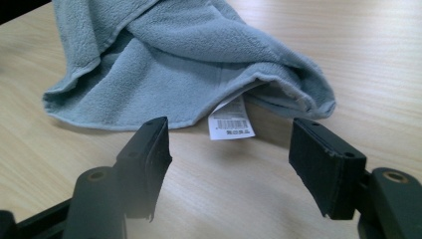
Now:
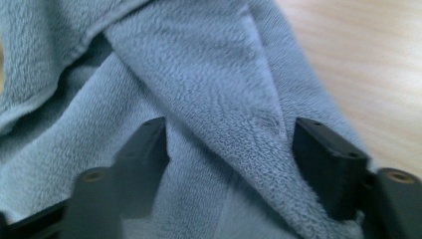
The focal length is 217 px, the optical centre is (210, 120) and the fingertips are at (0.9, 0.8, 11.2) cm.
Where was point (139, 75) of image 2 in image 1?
[153, 44]
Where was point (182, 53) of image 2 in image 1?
[177, 26]
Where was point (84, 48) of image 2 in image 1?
[113, 39]
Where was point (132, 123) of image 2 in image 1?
[152, 74]
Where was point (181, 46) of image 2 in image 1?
[176, 23]
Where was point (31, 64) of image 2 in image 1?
[88, 43]
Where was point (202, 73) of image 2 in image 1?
[191, 29]
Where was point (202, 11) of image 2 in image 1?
[185, 6]
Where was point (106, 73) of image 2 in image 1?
[132, 47]
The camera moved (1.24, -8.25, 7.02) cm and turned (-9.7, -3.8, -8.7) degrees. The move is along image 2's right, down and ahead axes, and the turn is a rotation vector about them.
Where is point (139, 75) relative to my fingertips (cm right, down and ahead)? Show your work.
In image 1: (153, 44)
Lens distortion: small
Without the rotation = (153, 44) rotated by (9.7, 3.8, 8.7) degrees = (180, -6)
Disparity in y = -6 − 75 = -81 px
Pixels from centre = -6 − 120 = -126 px
Depth = (focal length × move down − pixels from centre × move ahead) / disparity = (217 × (-8.25) − (-126) × 7.02) / (-81) = (-1790.25 − (-884.52)) / (-81) = -905.73 / (-81) = 11.2 cm
Right of the camera = (x − centre x) × depth / focal length = (139 − 210) × 11.2 / 217 = -3.7 cm
Down from the camera = (y − centre y) × depth / focal length = (75 − 120) × 11.2 / 217 = -2.3 cm
Offset = (right, down, depth) − fingertips = (-3.7, -2.3, 11.2) − (0.9, 0.8, 11.2) = (-4.6, -3.1, 0.0) cm
Between the fingers? no
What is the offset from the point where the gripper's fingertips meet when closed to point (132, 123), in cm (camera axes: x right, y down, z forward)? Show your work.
In image 1: (152, 74)
Lens distortion: small
Without the rotation = (152, 74) rotated by (9.7, 3.8, 8.7) degrees = (175, 27)
Disparity in y = 27 − 123 = -96 px
Pixels from centre = 27 − 120 = -93 px
Depth = (focal length × move down − pixels from centre × move ahead) / disparity = (217 × (-8.25) − (-93) × 7.02) / (-96) = (-1790.25 − (-652.86)) / (-96) = -1137.39 / (-96) = 11.8 cm
Right of the camera = (x − centre x) × depth / focal length = (132 − 210) × 11.8 / 217 = -4.2 cm
Down from the camera = (y − centre y) × depth / focal length = (123 − 120) × 11.8 / 217 = 0.2 cm
Offset = (right, down, depth) − fingertips = (-4.2, 0.2, 11.8) − (0.9, 0.8, 11.2) = (-5.1, -0.6, 0.6) cm
Between the fingers? no
